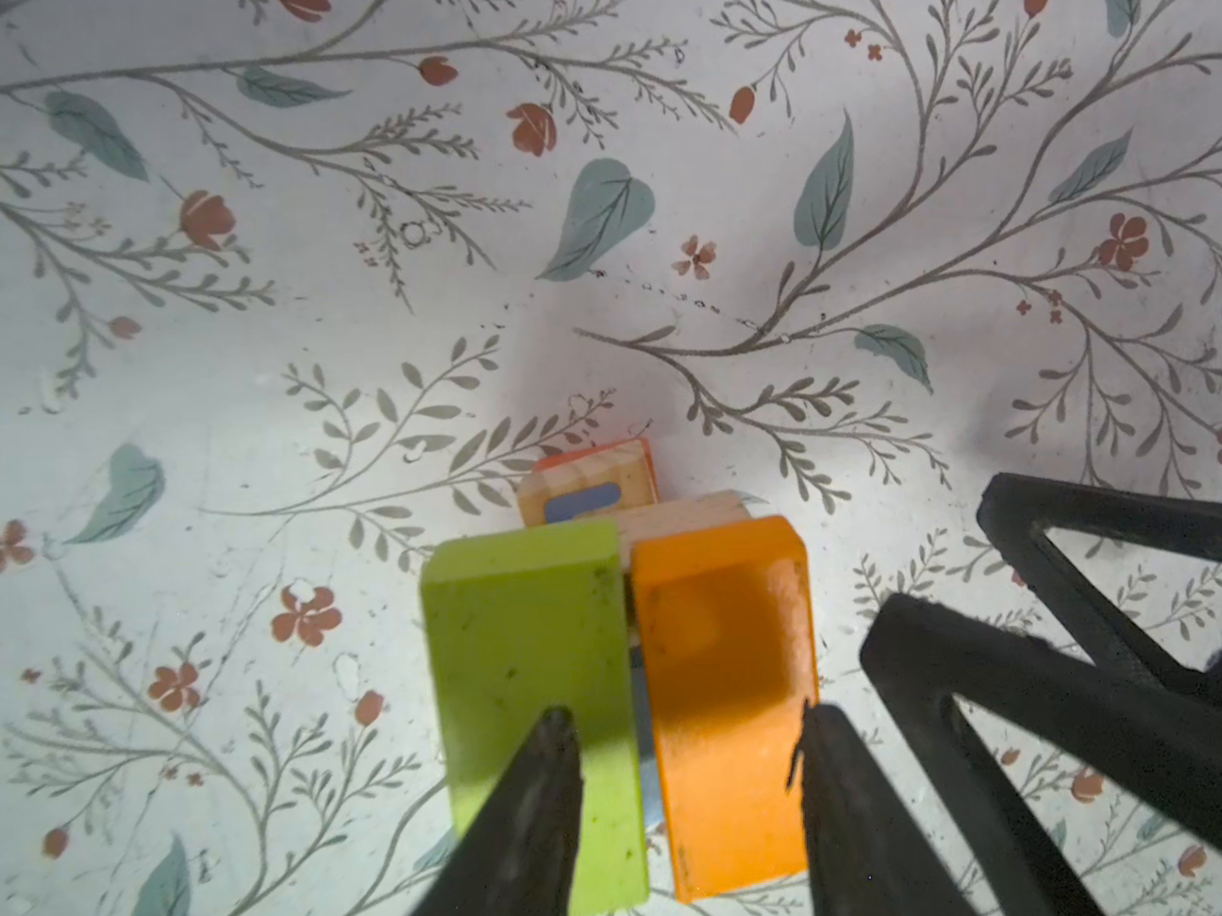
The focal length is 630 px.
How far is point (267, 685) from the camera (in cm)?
16.6
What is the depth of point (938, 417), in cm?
18.4
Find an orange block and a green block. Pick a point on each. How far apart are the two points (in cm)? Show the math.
Orange block: pixel (722, 581), depth ≈ 10.1 cm
Green block: pixel (520, 592), depth ≈ 9.5 cm
Difference across the image ≈ 3.0 cm
Depth difference = 10.1 − 9.5 = 0.6 cm
Total distance = √(difference across the image² + depth difference²) = √(3.0² + 0.6²) = 3.1 cm
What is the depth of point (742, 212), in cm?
16.6
